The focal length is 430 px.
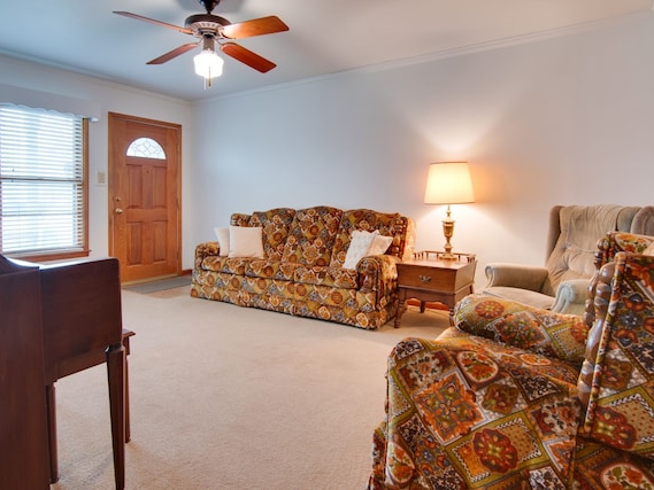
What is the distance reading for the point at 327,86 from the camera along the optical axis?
4793 mm

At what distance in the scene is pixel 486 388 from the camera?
1.06 metres

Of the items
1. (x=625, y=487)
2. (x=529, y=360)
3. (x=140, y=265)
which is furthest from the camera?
(x=140, y=265)

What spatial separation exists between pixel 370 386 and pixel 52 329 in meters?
1.74

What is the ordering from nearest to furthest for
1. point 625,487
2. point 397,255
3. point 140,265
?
point 625,487
point 397,255
point 140,265

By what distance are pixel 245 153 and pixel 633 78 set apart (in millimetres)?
4067

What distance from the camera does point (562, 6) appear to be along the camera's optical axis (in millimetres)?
3130

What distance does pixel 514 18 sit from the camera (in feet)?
10.9

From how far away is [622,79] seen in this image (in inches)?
132

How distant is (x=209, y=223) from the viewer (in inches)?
236

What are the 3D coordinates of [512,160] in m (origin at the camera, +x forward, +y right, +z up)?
(3.83, 1.64, 0.75)

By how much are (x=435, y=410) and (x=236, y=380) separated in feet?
5.52

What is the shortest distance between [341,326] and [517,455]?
2.71 metres

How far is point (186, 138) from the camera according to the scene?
6.05 m

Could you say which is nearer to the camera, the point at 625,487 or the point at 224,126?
the point at 625,487

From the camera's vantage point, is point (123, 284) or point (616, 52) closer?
point (616, 52)

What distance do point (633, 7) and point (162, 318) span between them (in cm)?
448

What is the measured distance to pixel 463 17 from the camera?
3312 millimetres

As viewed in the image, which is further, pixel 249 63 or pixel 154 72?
pixel 154 72

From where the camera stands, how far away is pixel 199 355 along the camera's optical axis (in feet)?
9.64

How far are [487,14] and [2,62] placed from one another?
14.6 feet

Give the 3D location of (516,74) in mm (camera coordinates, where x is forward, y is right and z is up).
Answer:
(3768, 1650, 1492)

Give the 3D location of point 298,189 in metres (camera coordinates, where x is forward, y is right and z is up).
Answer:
(5.11, -0.34, 0.66)
